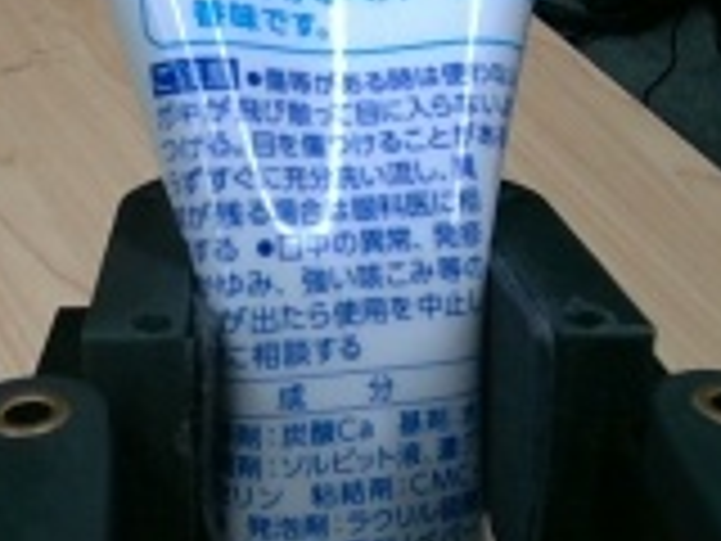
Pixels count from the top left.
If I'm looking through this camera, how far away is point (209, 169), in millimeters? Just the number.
80
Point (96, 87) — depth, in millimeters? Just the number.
367
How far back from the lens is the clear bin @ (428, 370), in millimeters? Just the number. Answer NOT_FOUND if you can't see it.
NOT_FOUND
